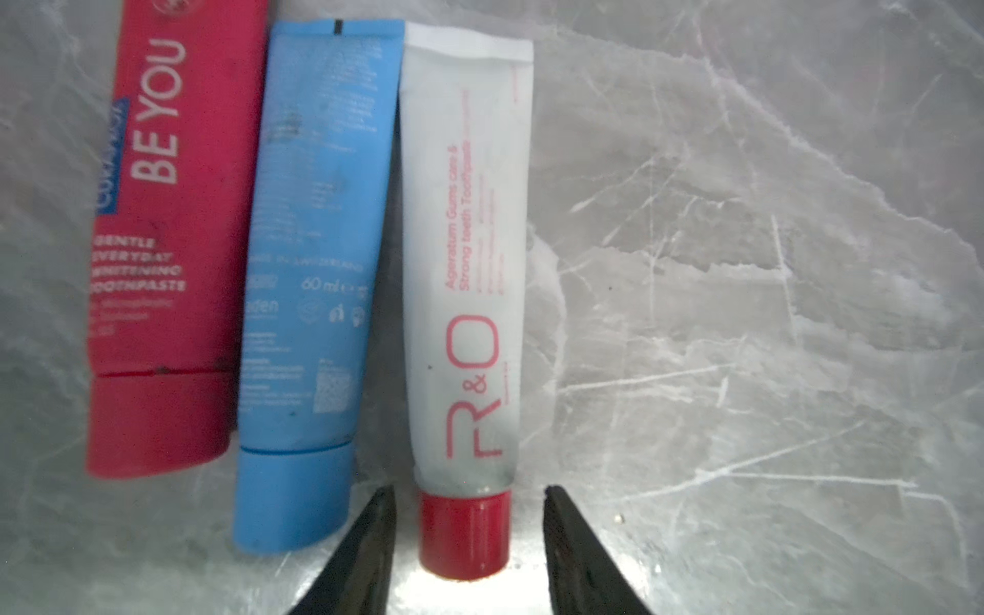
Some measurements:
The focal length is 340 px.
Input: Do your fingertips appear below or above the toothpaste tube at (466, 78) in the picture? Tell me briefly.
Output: In the picture, the fingertips are below the toothpaste tube at (466, 78).
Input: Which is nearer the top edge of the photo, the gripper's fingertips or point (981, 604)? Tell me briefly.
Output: The gripper's fingertips are nearer the top of the photo than point (981, 604).
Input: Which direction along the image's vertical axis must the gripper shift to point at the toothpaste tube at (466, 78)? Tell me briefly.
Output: Move up in the image.
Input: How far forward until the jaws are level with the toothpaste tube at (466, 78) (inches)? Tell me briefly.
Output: About 2.7 inches along the axis.
